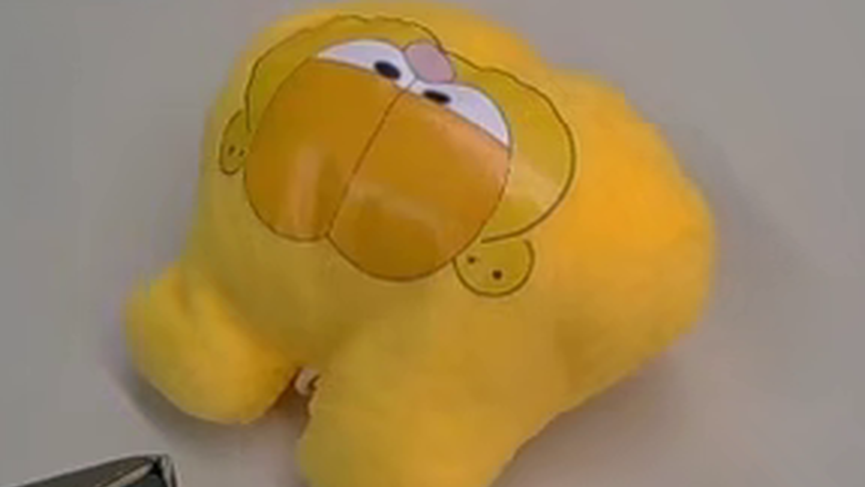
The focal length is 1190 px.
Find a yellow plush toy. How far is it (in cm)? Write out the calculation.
Location: (446, 226)
Edge pixels: (211, 120), (601, 390)
Apparent size = sqrt((601 - 211)**2 + (390 - 120)**2) = 474 px
True size ~ 9.0 cm
Distance = focal length * true size / apparent size = 1190 * 9.0 / 474 = 22.6 cm
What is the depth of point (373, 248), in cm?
20.9
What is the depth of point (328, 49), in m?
0.214
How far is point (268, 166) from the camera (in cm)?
21.4
